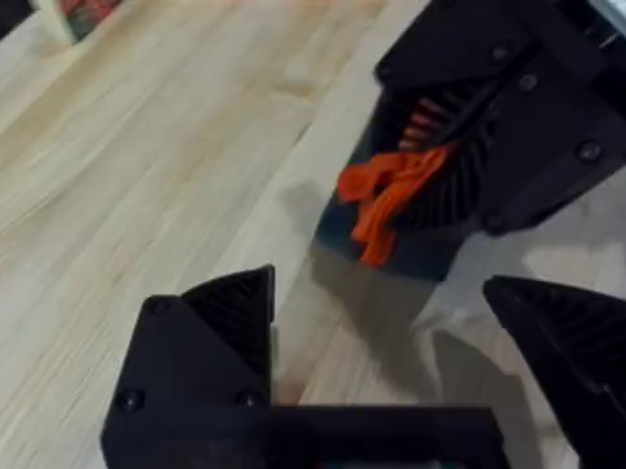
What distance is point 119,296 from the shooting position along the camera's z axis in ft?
1.015

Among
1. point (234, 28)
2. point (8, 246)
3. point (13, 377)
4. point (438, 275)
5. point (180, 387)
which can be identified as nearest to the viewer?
point (180, 387)

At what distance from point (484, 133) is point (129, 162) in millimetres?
280

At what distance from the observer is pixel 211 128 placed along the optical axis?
385mm

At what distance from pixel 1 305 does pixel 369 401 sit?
249mm

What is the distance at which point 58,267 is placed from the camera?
12.60 inches

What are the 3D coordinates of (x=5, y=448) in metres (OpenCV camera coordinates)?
(-0.177, 0.124, 0.261)

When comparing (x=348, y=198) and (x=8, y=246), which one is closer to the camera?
(x=348, y=198)

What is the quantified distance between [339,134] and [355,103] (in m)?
0.037

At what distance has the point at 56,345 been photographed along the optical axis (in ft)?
0.957

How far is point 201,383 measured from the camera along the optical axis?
124 mm

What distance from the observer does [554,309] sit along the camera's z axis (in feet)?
0.585

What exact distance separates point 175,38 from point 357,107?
19.0cm

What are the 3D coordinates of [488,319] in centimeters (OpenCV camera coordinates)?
(10.8, 5.3, 30.3)

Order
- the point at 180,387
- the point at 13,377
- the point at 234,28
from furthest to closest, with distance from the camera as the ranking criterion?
the point at 234,28 > the point at 13,377 > the point at 180,387

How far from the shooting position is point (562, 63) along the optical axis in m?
0.147

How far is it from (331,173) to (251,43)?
0.167 m

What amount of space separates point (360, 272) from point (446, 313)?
5.9cm

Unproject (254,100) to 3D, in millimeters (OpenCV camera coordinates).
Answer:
(-49, -113, 400)

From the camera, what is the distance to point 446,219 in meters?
0.195

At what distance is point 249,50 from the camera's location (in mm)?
432

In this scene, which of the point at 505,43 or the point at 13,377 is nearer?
the point at 505,43

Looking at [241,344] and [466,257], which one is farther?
[466,257]
